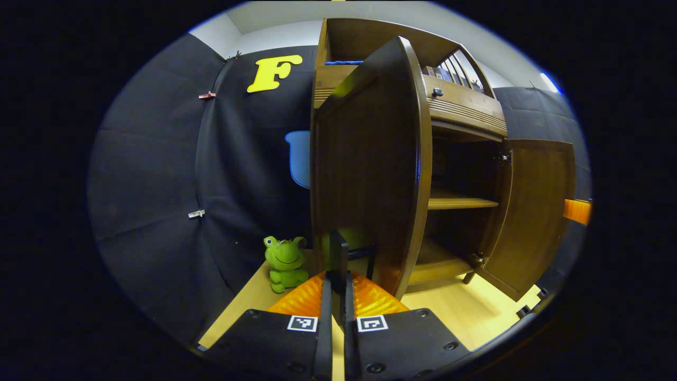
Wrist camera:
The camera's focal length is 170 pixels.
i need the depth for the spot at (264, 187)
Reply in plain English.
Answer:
It's about 606 mm away.
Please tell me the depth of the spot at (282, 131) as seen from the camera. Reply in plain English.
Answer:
It's 571 mm away.
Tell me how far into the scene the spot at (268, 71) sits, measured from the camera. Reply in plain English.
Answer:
Close to 518 mm.
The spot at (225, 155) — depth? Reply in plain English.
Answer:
Roughly 575 mm from the viewpoint.
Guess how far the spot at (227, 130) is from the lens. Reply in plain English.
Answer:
It's 555 mm away.
